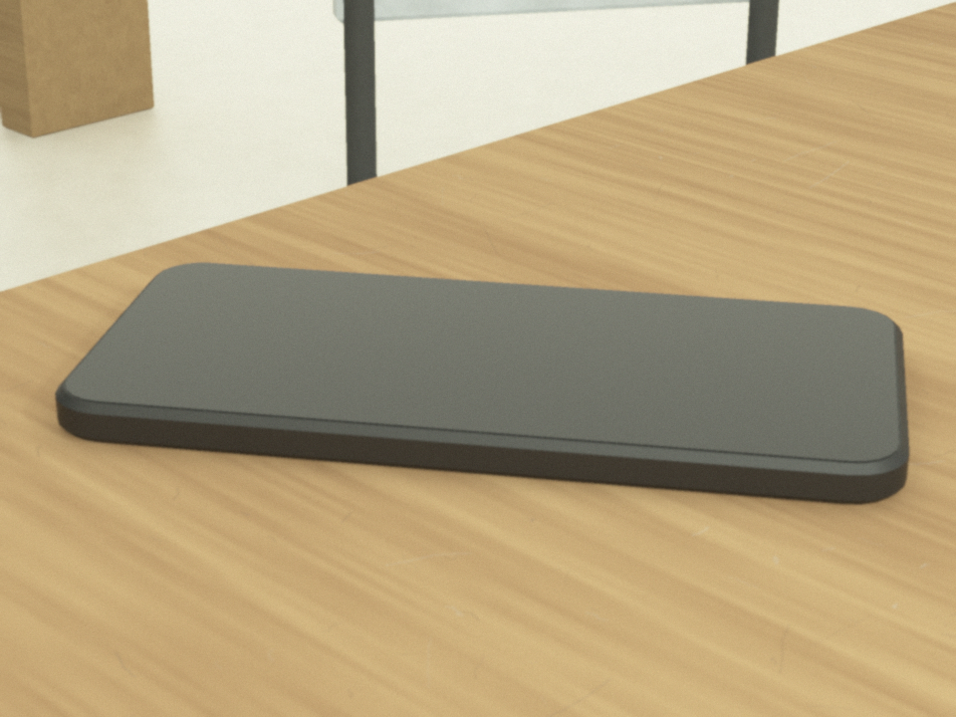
> Camera-to-phone at pixel [504, 381] range? Use cm. Leave out the unit.
38
> If you stretched a string from the phone at pixel [504, 381] straight to the spot at [289, 193], how long would it be? Use cm. Leave out the unit.
289
> Estimate how far the spot at [678, 387] lies from the spot at [712, 319] in the physical scene. Use cm. Leave out the unit.
3
